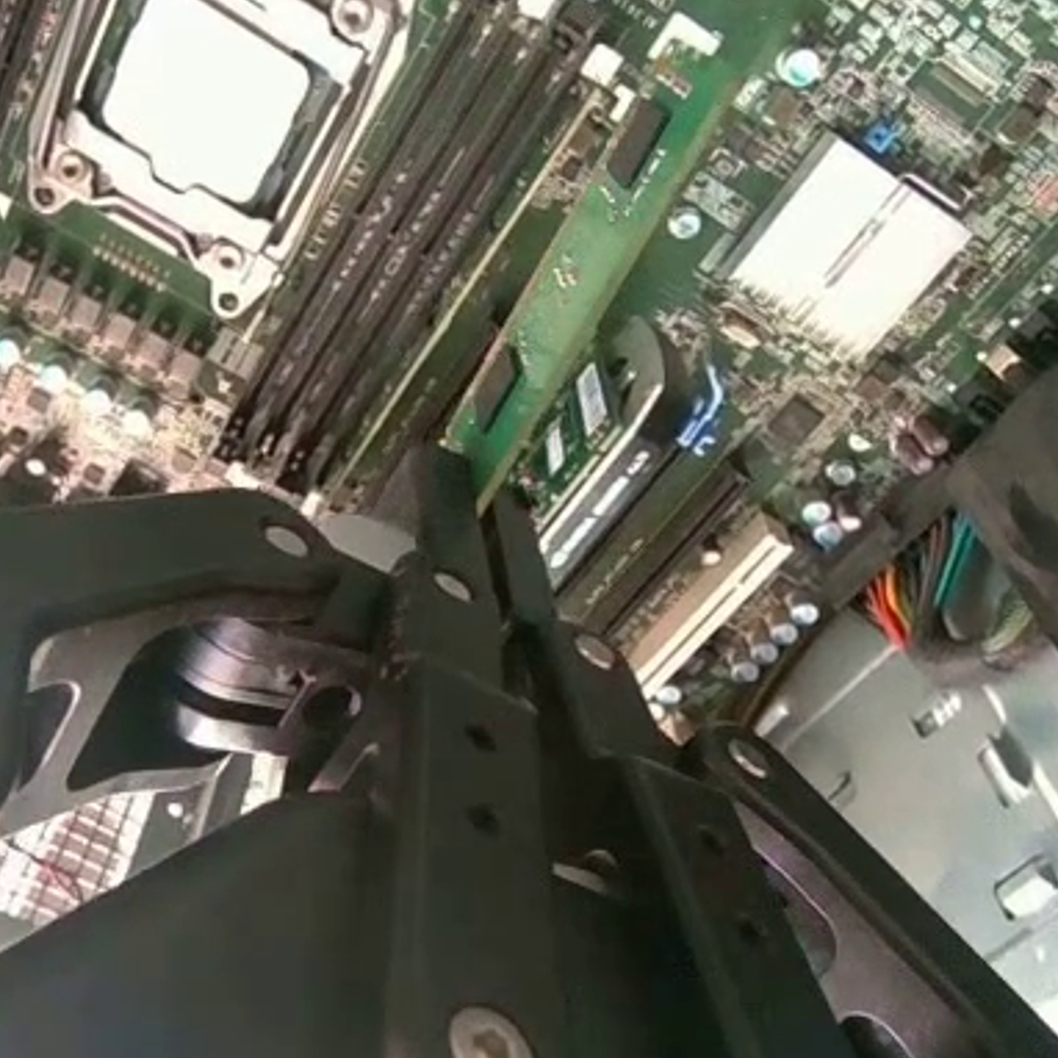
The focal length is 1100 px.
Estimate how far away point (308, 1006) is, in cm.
7.2
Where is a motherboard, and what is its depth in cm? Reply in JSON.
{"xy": [696, 222], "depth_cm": 28.4}
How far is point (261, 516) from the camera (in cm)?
12.0
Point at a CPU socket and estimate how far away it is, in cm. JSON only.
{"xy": [222, 84], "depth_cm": 27.0}
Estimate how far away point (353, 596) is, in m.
0.12
